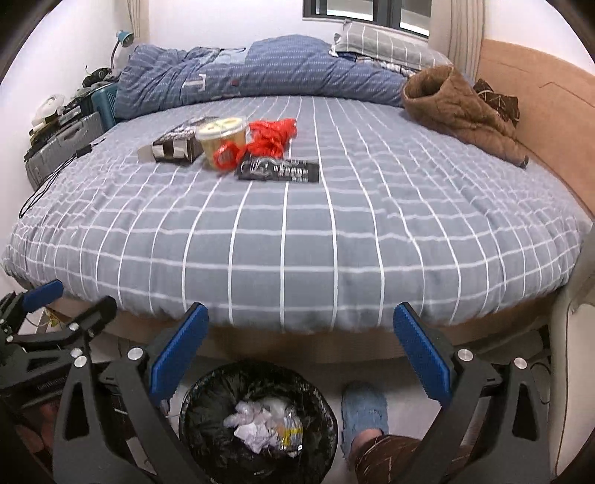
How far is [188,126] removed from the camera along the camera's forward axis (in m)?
0.38

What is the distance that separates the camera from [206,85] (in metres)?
0.77

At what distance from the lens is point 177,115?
69.6 centimetres

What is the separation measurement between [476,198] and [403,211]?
0.524 ft

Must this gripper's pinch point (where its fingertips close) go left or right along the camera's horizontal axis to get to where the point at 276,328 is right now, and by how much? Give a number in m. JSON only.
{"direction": "left", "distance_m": 0.027}

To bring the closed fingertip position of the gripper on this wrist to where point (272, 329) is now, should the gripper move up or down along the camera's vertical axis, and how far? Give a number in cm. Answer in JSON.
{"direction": "down", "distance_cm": 4.9}

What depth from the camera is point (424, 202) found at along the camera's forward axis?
28.2 centimetres

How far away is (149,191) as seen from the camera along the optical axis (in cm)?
29.1

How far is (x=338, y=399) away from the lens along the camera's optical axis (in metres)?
0.51

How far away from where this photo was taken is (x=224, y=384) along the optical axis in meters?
0.37

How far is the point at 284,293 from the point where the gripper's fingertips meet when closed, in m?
0.07

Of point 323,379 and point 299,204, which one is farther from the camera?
point 323,379

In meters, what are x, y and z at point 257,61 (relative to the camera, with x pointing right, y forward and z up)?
(-0.189, 0.726, 0.759)

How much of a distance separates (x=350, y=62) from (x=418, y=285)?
0.99 m

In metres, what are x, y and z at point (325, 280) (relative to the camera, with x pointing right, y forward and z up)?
(0.021, 0.206, -0.034)

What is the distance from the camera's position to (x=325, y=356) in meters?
0.34

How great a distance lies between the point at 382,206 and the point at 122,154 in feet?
2.00

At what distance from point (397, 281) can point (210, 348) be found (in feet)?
1.00

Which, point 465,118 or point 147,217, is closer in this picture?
point 147,217

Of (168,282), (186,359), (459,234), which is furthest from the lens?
(459,234)

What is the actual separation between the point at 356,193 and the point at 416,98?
642 mm

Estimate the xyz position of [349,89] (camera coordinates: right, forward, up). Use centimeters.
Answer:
(19.9, 79.8, 64.5)

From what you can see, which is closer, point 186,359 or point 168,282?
point 186,359

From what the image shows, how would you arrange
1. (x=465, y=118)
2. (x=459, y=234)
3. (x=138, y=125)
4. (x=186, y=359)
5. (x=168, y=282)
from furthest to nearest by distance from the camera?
(x=138, y=125) > (x=465, y=118) > (x=459, y=234) > (x=168, y=282) > (x=186, y=359)

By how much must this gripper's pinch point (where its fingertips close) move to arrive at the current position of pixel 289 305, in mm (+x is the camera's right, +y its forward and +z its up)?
(-13, 72, -20)

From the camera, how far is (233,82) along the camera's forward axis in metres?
0.77

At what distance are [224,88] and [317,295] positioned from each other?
99.3 cm
